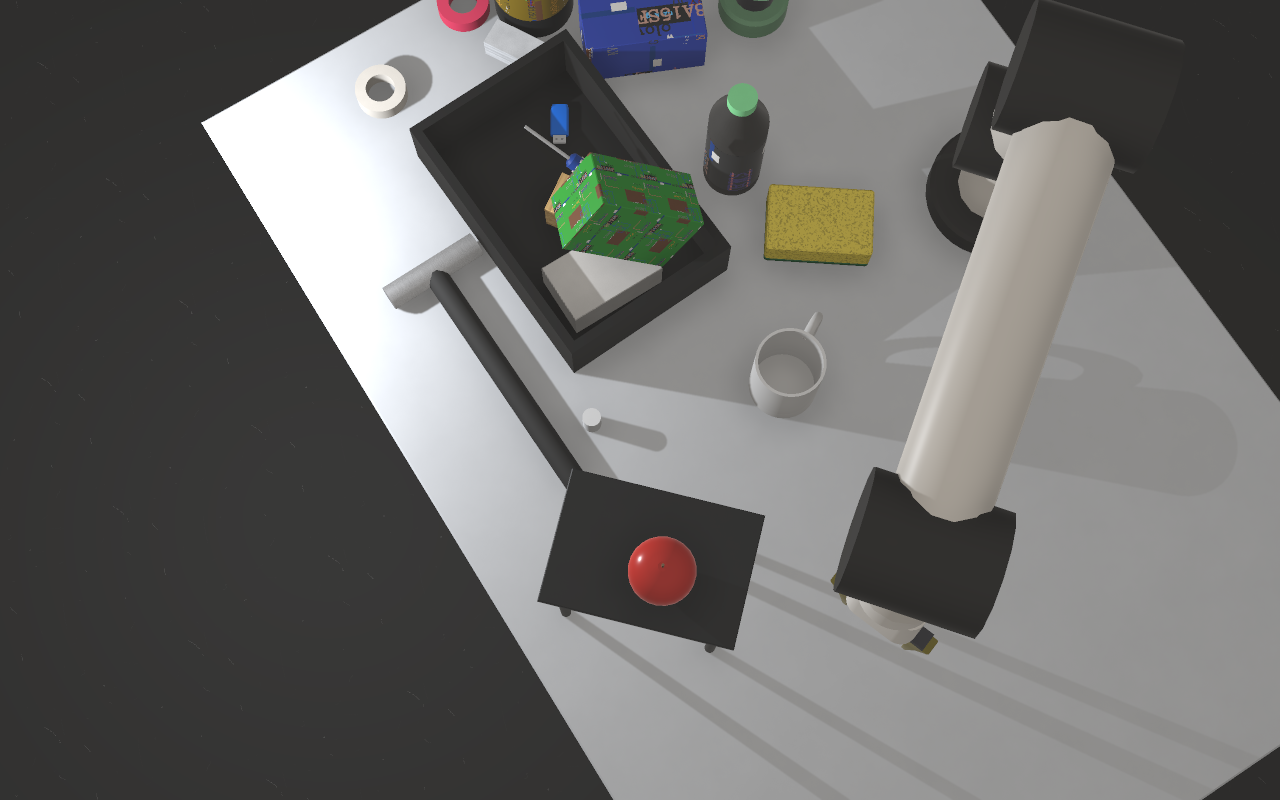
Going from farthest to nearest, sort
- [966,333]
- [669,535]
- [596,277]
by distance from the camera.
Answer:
[596,277], [669,535], [966,333]

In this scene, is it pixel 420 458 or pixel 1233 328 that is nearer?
pixel 420 458

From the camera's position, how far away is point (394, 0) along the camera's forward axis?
8.940 feet

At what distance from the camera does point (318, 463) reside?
2.534 metres

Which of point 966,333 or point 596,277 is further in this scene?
point 596,277

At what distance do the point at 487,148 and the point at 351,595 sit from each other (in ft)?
3.013

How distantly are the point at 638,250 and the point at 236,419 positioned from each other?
1.069 metres

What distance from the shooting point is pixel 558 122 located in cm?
181.4

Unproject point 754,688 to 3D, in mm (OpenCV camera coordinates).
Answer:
(116, 291, 1676)

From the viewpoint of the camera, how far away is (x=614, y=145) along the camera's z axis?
1816 millimetres

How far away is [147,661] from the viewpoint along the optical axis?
2.459 meters

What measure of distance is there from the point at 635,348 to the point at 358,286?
0.999ft

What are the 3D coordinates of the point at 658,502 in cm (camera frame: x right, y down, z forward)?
(1.7, 9.7, 156.8)

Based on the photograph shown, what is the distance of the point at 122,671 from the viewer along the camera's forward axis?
245.5 cm

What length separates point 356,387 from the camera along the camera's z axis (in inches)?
100.94

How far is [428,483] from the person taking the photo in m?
1.725

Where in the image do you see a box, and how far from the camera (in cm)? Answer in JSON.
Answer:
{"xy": [596, 285], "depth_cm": 172.7}

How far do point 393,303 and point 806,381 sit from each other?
0.443 m
